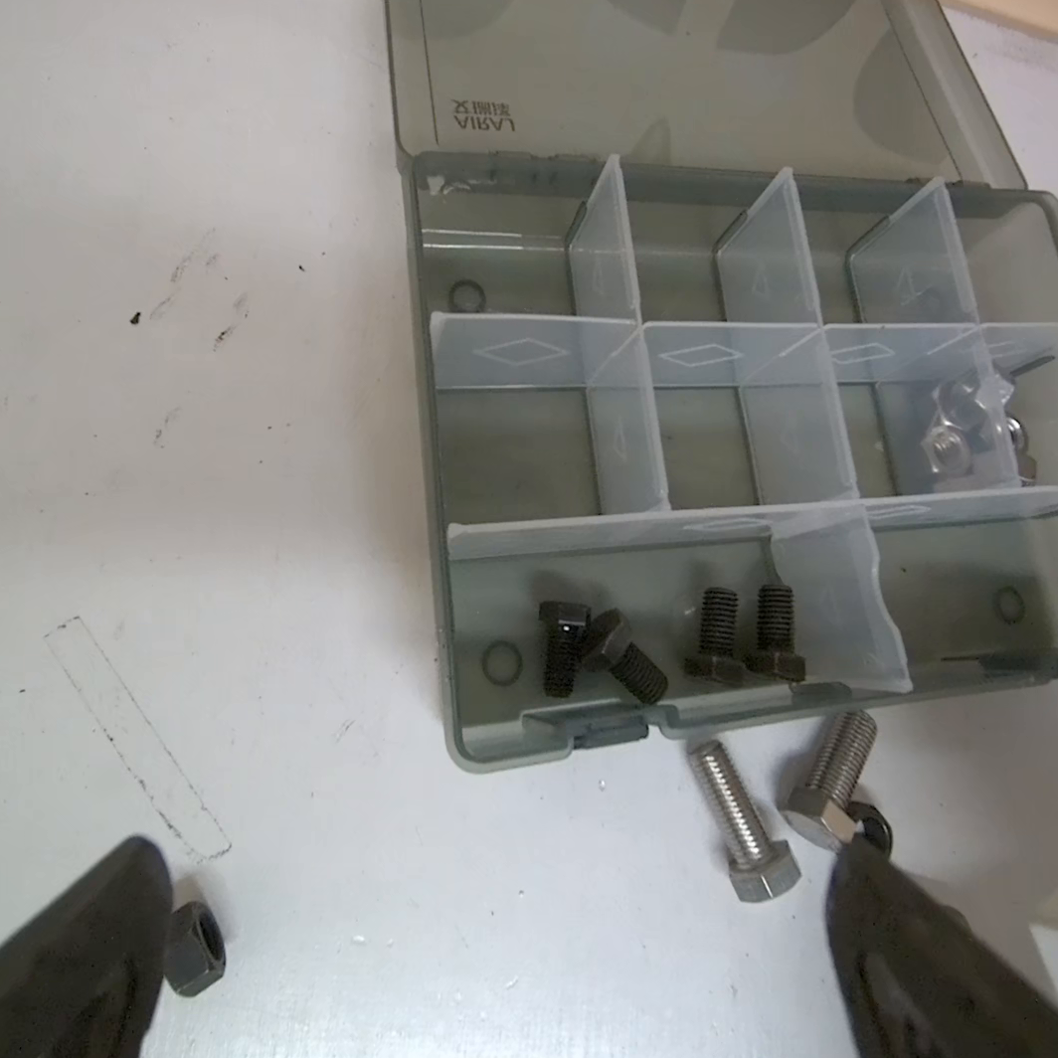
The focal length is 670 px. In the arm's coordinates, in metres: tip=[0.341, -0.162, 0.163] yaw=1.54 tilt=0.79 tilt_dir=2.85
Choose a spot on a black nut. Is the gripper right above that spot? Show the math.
Black nut: at (194, 942)
Where the gripper would land: (389, 780)
Offset right in the picture ≈ -0.057 m
Offset up in the picture ≈ -0.039 m
Picture right, in the arm's axes = (cos(yaw), sin(yaw)) = (cos(1.54), sin(1.54)) = (0.031, 1.000)
Picture up, in the arm's axes = (-sin(yaw), cos(yaw)) = (-1.000, 0.031)
Move = offset right × picture right + offset up × picture up = -0.057 × (0.031, 1.000) + (-0.039) × (-1.000, 0.031) = (0.037, -0.058) m
Target = tip + move = (0.341, -0.162) + (0.037, -0.058) = (0.378, -0.220) m
Length of the move = √(0.037² + (-0.058)²) = 0.069 m
Lined up (within 0.02 m)? 0.069 ≥ 0.02, so no
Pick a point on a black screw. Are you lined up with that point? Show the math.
Black screw: at (612, 651)
Where the gripper would land: (389, 780)
Offset right in the picture ≈ 0.074 m
Offset up in the picture ≈ 0.041 m
Picture right, in the arm's axes = (cos(yaw), sin(yaw)) = (cos(1.54), sin(1.54)) = (0.031, 1.000)
Picture up, in the arm's axes = (-sin(yaw), cos(yaw)) = (-1.000, 0.031)
Move = offset right × picture right + offset up × picture up = 0.074 × (0.031, 1.000) + 0.041 × (-1.000, 0.031) = (-0.039, 0.075) m
Target = tip + move = (0.341, -0.162) + (-0.039, 0.075) = (0.302, -0.087) m
Length of the move = √((-0.039)² + 0.075²) = 0.085 m
Lined up (within 0.02 m)? 0.085 ≥ 0.02, so no
